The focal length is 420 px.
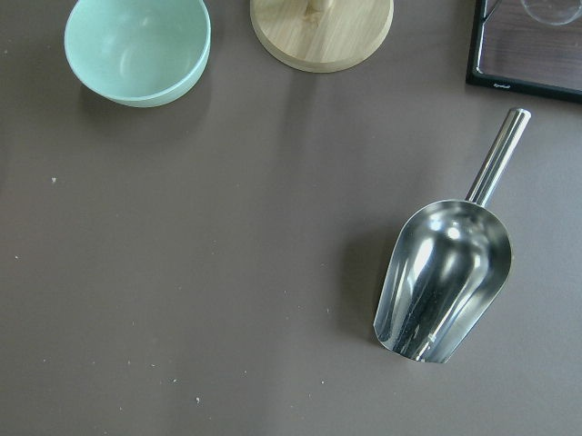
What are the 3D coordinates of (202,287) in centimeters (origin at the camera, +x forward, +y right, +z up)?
(39.7, -8.5, -6.7)

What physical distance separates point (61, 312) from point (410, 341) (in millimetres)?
323

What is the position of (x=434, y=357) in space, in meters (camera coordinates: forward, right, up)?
(0.365, 0.123, -0.122)

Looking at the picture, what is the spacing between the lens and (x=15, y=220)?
1.350ft

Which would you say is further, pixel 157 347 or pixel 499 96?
pixel 499 96

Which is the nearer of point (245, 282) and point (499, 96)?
point (245, 282)

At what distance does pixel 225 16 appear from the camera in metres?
0.45

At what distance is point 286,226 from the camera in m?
0.41

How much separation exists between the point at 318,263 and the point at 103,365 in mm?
219

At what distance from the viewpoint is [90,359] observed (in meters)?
0.39

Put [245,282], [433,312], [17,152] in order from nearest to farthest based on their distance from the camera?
[433,312] → [245,282] → [17,152]

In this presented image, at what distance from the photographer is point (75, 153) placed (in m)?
0.42

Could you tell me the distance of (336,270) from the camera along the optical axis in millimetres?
398

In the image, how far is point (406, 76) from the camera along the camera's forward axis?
43.4cm

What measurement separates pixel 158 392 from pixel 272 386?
103mm

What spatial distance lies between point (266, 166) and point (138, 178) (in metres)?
0.13

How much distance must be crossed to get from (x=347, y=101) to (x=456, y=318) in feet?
0.76

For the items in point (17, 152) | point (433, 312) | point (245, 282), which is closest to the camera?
point (433, 312)

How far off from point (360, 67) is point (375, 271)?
0.21 m

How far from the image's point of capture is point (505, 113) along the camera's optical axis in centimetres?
42.5

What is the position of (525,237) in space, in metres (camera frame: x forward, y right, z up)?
(0.401, 0.222, -0.020)

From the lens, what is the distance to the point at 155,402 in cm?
37.9
